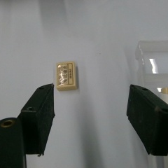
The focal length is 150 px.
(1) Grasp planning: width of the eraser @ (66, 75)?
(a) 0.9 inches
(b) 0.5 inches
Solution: a
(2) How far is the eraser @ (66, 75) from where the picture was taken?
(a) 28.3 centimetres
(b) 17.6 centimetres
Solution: b
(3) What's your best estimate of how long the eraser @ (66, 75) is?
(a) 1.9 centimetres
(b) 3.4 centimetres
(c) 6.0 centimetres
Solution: b
